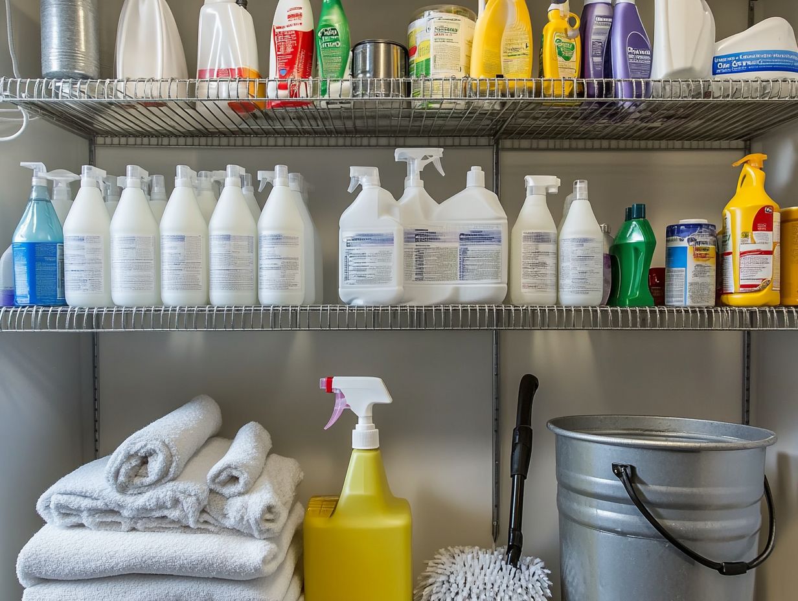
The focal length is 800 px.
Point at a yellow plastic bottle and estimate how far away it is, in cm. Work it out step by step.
Location: (751, 240)
Opposite edges: (751, 306), (752, 154)
Apparent size = √((752 - 751)² + (306 - 154)²) = 152 px
True size ≈ 23.7 cm
Distance from the camera = focal length × true size / apparent size = 800 × 23.7 / 152 = 124.7 cm
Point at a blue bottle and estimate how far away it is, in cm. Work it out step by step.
Location: (39, 249)
Opposite edges: (37, 163), (39, 305)
Apparent size = √((39 - 37)² + (305 - 163)²) = 142 px
True size ≈ 21.8 cm
Distance from the camera = focal length × true size / apparent size = 800 × 21.8 / 142 = 122.8 cm
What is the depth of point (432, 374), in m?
1.485
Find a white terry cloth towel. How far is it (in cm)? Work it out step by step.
Location: (131, 510)
Opposite edges: (37, 510), (206, 486)
Apparent size = √((206 - 37)² + (510 - 486)²) = 171 px
True size ≈ 25.2 cm
Distance from the camera = focal length × true size / apparent size = 800 × 25.2 / 171 = 117.9 cm
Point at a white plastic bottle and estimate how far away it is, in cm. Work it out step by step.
Location: (425, 234)
Opposite edges: (416, 148), (433, 303)
Apparent size = √((433 - 416)² + (303 - 148)²) = 156 px
True size ≈ 24.7 cm
Distance from the camera = focal length × true size / apparent size = 800 × 24.7 / 156 = 126.7 cm
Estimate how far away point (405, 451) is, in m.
1.486
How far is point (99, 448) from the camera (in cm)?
148.3
